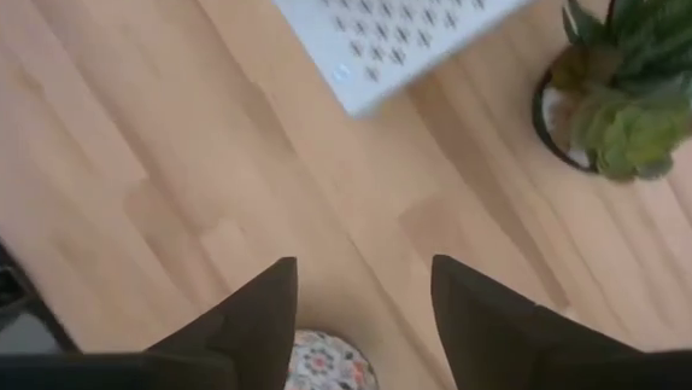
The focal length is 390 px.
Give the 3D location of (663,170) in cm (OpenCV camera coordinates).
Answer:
(21.0, -1.6, 26.5)

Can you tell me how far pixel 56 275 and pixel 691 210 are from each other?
62.0cm

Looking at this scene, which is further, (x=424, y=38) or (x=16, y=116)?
(x=16, y=116)

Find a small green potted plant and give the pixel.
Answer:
(617, 106)

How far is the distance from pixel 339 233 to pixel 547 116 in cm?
19.8

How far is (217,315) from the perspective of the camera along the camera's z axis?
6.8 centimetres

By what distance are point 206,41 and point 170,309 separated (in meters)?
0.274

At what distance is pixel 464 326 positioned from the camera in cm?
8.5

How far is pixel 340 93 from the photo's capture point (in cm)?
21.8

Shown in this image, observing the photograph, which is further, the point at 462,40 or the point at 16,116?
the point at 16,116

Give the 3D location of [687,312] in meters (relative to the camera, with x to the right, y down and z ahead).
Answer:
(0.300, 0.103, 0.351)

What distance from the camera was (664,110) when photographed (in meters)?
0.251

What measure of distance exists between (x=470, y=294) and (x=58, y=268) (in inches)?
18.83

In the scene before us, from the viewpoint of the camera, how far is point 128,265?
40.1 cm

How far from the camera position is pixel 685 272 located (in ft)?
1.134

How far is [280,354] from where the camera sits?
81 millimetres

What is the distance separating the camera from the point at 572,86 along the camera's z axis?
0.264 m

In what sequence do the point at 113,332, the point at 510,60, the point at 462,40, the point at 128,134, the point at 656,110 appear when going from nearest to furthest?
the point at 462,40, the point at 656,110, the point at 510,60, the point at 128,134, the point at 113,332
